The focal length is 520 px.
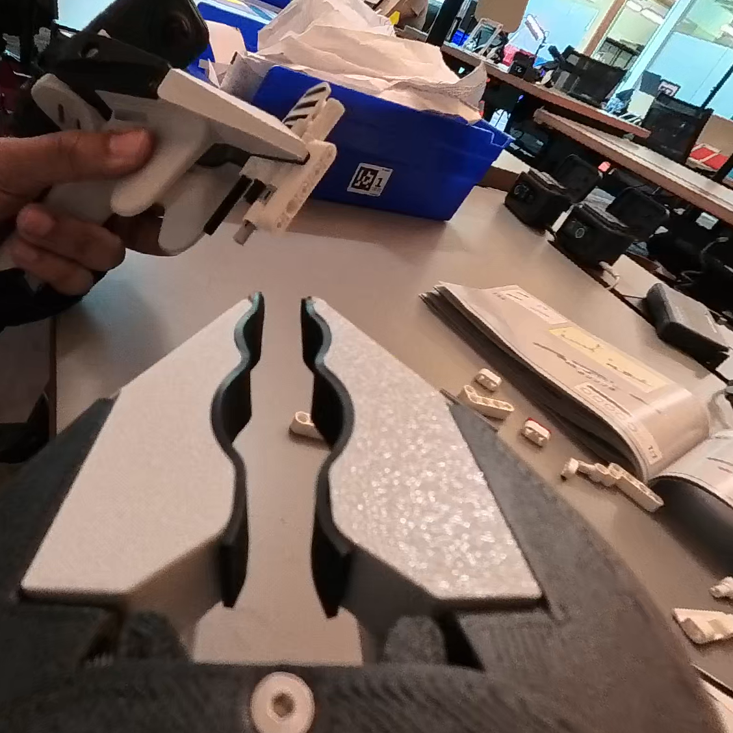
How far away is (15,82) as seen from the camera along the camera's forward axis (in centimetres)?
134.8

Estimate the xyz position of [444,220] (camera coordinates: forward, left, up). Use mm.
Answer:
(600, -79, 167)

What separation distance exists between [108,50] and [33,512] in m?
0.195

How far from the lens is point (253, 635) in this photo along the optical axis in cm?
17.0

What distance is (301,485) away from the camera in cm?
22.7

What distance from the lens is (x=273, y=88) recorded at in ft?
1.267

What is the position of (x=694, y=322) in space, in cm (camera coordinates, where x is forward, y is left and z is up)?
(59.8, -32.5, 4.9)

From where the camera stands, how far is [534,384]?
1.243 feet

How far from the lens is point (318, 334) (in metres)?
0.119

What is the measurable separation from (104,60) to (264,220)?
0.308 feet

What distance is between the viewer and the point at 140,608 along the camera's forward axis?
61 millimetres

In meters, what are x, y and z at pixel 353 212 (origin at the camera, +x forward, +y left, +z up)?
(0.508, 0.019, 0.153)

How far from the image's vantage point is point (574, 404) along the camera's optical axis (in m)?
0.361

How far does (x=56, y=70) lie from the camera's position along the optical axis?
0.196 meters

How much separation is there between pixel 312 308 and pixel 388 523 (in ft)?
0.202
